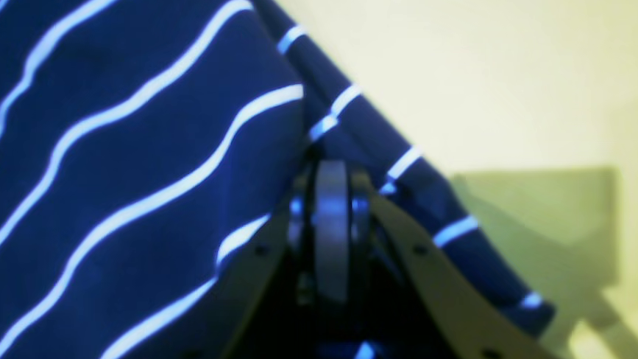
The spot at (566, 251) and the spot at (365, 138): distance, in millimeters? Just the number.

66

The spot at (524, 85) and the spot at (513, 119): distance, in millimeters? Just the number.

10

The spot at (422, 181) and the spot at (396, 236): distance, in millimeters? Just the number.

36

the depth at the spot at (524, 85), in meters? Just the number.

0.109

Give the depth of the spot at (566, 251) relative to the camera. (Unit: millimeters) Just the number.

106

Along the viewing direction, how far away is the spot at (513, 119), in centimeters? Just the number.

11.0

